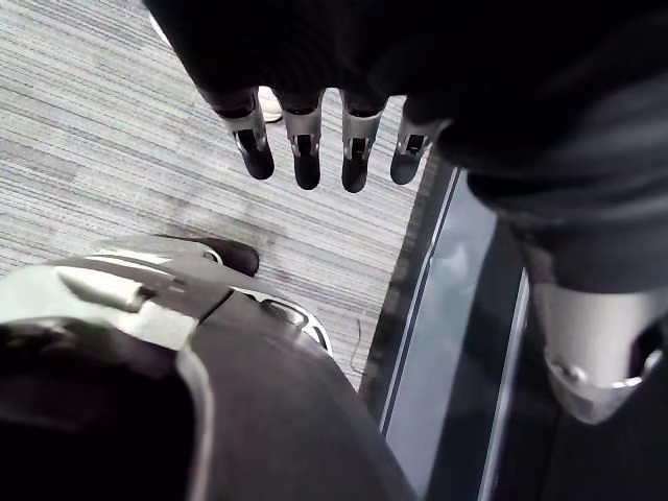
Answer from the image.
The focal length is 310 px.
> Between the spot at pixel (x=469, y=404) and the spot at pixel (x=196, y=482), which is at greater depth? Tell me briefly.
The spot at pixel (x=469, y=404).
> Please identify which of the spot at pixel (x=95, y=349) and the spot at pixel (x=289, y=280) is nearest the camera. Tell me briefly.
the spot at pixel (x=95, y=349)
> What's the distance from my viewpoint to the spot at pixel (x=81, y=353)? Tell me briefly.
Close to 9.7 centimeters.
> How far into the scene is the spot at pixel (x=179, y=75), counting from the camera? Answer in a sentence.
I'd say 54.4 centimeters.
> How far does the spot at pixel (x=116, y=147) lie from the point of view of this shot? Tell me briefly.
51.6 centimeters, roughly.
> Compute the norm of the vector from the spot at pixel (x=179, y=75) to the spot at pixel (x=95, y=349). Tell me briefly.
Around 59.6 centimeters, point to point.
